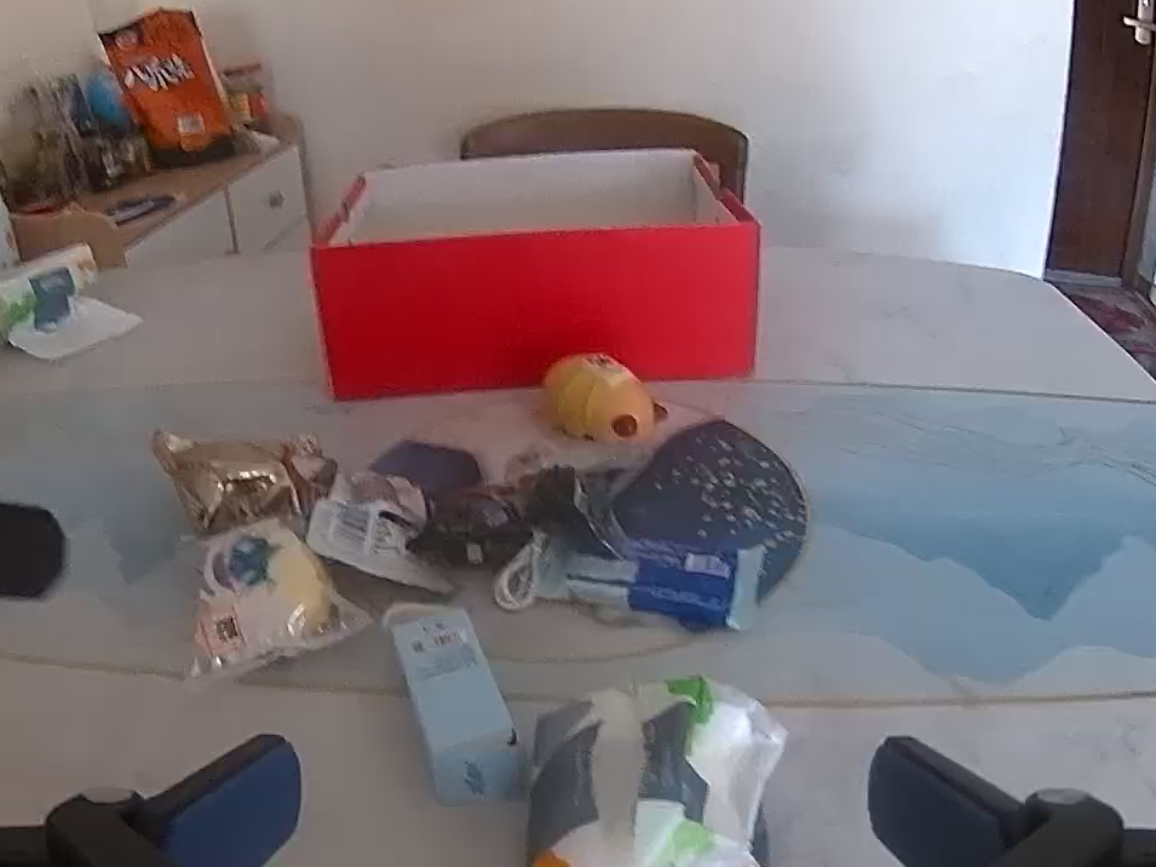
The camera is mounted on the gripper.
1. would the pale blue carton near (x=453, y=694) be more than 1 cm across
Yes
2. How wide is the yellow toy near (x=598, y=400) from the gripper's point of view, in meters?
0.048 m, roughly.
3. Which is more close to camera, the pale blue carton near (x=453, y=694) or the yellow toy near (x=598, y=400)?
Going with the pale blue carton.
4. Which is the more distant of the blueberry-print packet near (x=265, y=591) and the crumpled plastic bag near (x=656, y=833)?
The more distant is the blueberry-print packet.
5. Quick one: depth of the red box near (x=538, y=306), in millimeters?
About 542 mm.
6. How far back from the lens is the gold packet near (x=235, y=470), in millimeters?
The camera is 424 mm from the gold packet near (x=235, y=470).
